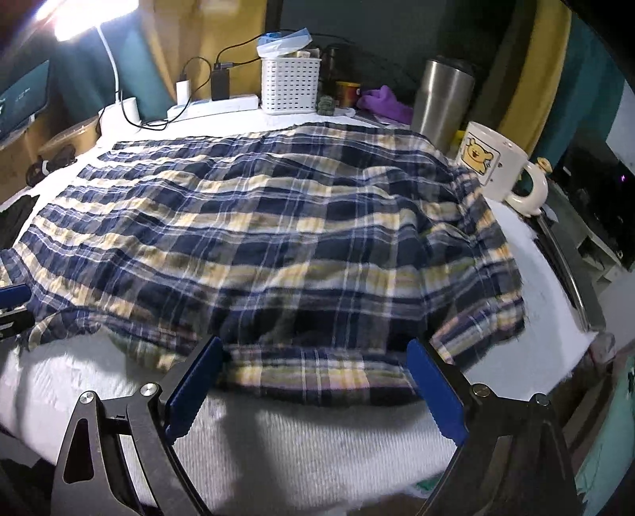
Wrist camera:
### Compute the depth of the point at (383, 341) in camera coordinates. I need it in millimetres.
109 millimetres

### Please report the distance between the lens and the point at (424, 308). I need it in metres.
0.115 metres

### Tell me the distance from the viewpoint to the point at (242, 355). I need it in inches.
4.1 inches

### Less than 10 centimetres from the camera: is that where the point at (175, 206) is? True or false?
false

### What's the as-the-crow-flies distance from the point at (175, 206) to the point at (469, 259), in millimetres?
208 millimetres

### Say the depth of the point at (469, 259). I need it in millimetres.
124 millimetres

